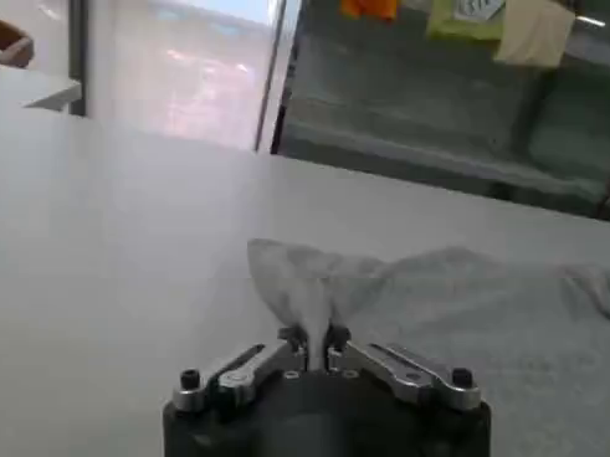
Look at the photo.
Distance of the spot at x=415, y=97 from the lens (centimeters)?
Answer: 146.5 centimeters
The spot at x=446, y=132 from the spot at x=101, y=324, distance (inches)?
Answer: 58.2 inches
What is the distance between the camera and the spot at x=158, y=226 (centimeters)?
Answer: 31.1 centimeters
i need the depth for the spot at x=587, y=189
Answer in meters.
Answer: 1.229 meters
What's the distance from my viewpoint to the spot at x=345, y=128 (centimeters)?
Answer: 115.7 centimeters
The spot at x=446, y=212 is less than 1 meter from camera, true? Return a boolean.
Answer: true
